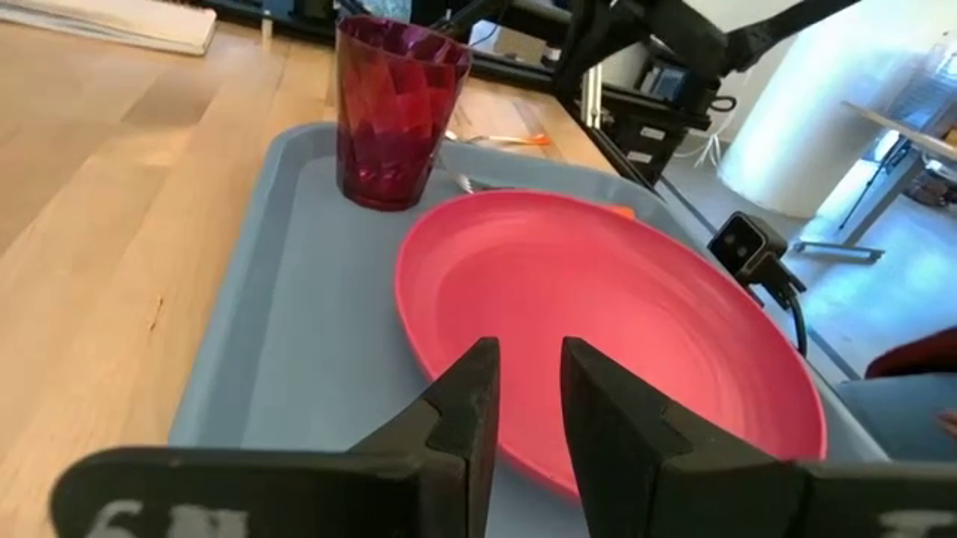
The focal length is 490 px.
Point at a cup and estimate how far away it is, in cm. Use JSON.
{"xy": [404, 66], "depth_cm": 29.1}
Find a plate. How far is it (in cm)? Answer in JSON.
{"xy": [530, 269], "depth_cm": 34.1}
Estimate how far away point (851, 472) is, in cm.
3.5
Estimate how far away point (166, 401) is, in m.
0.205
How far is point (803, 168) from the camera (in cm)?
304.7
